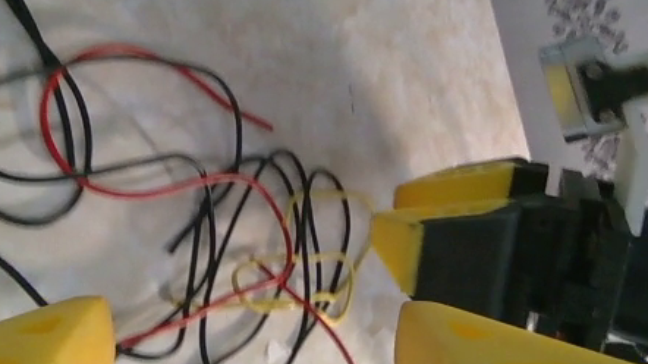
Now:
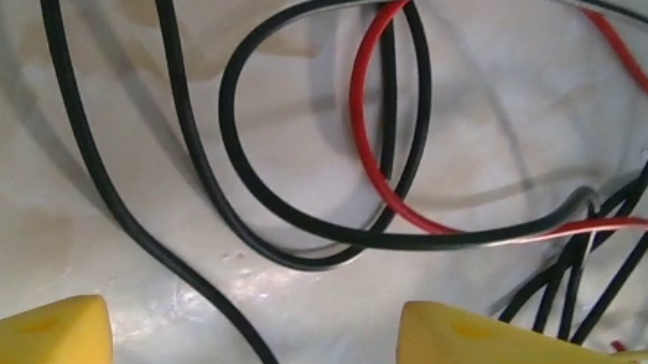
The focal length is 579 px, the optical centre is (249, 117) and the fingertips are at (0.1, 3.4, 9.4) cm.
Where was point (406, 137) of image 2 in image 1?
[81, 148]
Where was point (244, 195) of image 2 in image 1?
out of view
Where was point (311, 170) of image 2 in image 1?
[27, 171]
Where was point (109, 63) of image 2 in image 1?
out of view
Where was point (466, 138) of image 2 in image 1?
[122, 145]
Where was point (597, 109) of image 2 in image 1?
[201, 123]
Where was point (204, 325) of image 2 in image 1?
out of view
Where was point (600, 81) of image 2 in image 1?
[199, 107]
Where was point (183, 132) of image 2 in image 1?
out of view
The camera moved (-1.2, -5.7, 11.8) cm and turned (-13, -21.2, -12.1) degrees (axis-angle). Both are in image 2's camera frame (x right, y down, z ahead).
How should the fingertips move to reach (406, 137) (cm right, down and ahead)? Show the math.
In image 1: (81, 148)
Lens distortion: small
Without the rotation = (81, 148) rotated by (13, 21.2, 12.1) degrees = (309, 3)
Parallax in y = 3 - 137 = -134 px
Pixels from centre = 3 - 117 = -114 px
Depth = (focal length × move down - pixels from centre × move ahead) / parallax = (579 × (-5.7) - (-114) × 11.8) / (-134) = (-3300.3 - (-1345.2)) / (-134) = -1955.1 / (-134) = 14.6 cm
Right of the camera = (x - centre x) × depth / focal length = (406 - 249) × 14.6 / 579 = 4.0 cm
Down from the camera = (y - centre y) × depth / focal length = (137 - 117) × 14.6 / 579 = 0.5 cm
From the fingertips = (right, down, depth) - fingertips = (4.0, 0.5, 14.6) - (0.1, 3.4, 9.4) = (3.9, -2.9, 5.2) cm
Between the fingers? no
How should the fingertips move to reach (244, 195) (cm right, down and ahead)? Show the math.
In image 1: out of view, so can't triangulate
Depth by eye ≈ 13.1 cm
Right of the camera = (x - centre x) × depth / focal length = (244 - 249) × 13.1 / 579 = -0.1 cm
Down from the camera = (y - centre y) × depth / focal length = (195 - 117) × 13.1 / 579 = 1.8 cm
From the fingertips = (right, down, depth) - fingertips = (-0.1, 1.8, 13.1) - (0.1, 3.4, 9.4) = (-0.2, -1.6, 3.7) cm
Between the fingers? no
